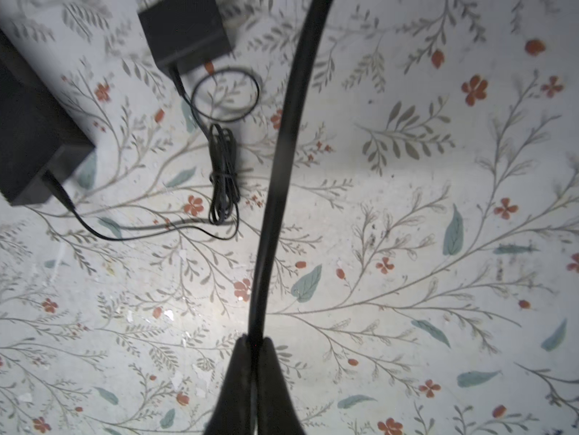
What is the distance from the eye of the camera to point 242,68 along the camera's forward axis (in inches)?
6.66

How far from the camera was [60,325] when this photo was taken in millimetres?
196

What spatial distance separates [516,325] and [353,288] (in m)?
0.120

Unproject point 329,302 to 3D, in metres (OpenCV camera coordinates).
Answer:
(0.030, 0.063, 0.201)

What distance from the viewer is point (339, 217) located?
19.0 centimetres

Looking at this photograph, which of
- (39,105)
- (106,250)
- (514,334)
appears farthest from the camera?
(514,334)

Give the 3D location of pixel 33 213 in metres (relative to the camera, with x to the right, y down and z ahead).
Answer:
(-0.219, -0.003, 0.179)

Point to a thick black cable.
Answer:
(278, 169)

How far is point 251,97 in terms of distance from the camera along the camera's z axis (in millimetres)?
173

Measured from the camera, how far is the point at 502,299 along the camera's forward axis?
0.205 meters

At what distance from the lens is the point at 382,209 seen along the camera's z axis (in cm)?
19.0

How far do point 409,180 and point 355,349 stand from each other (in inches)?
5.13

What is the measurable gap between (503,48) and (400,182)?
0.321 feet

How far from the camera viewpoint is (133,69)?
16.5cm

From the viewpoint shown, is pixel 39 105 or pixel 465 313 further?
pixel 465 313

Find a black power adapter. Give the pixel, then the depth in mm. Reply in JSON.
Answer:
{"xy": [184, 33], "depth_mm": 141}

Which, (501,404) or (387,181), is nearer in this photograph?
(387,181)

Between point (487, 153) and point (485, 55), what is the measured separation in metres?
0.059

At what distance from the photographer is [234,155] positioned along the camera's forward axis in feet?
0.557
